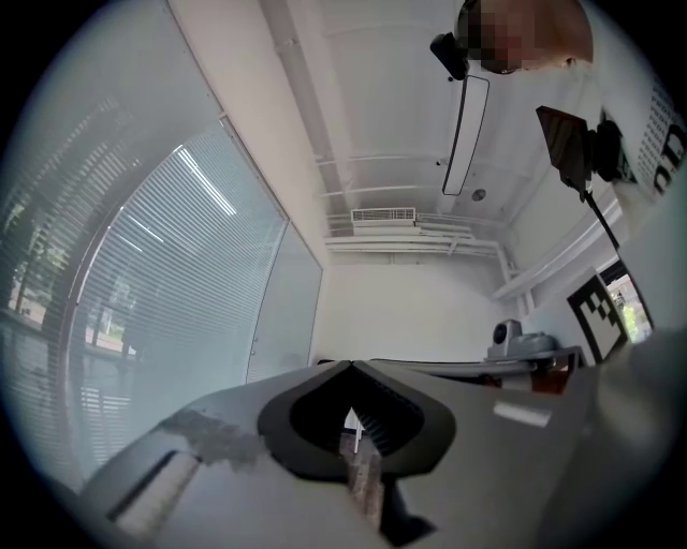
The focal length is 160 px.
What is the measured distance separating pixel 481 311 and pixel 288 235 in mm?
3177

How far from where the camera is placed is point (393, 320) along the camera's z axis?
8.066 ft

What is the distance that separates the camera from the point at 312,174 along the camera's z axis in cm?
223.6

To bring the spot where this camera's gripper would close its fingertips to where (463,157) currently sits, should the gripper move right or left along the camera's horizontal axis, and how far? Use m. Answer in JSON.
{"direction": "right", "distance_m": 1.198}

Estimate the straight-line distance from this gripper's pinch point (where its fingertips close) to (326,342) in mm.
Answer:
2566

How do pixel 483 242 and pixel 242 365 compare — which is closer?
pixel 242 365

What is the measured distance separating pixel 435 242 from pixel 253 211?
103.95 inches

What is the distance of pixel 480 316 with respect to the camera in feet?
7.26

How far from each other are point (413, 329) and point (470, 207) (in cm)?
237.9

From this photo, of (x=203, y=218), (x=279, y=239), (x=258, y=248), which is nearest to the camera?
(x=203, y=218)

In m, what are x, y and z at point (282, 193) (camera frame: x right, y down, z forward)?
(-0.682, -0.891, 1.564)

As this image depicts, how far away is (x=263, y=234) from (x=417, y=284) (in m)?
2.41

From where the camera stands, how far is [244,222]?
1116 mm

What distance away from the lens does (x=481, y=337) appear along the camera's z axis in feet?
6.80

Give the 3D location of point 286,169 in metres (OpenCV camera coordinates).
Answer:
(-0.675, -1.195, 1.563)

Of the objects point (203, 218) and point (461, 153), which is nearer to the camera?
point (203, 218)

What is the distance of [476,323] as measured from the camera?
2185 millimetres

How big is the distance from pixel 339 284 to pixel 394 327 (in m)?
1.18

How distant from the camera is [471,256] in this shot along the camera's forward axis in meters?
2.69

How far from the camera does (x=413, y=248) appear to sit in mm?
2585

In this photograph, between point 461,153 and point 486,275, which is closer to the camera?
point 461,153

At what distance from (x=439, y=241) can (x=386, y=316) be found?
59.06 inches

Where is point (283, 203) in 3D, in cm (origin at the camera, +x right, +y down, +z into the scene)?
(-67.4, -79.1, 159.7)

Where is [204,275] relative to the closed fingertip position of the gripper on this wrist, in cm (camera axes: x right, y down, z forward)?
(-87.2, -6.0, 69.2)

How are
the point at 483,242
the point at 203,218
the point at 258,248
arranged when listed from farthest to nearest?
the point at 483,242 → the point at 258,248 → the point at 203,218

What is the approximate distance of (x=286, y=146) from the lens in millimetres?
1483

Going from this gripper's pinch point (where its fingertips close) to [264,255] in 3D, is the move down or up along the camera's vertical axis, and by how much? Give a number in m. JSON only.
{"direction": "up", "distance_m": 0.241}
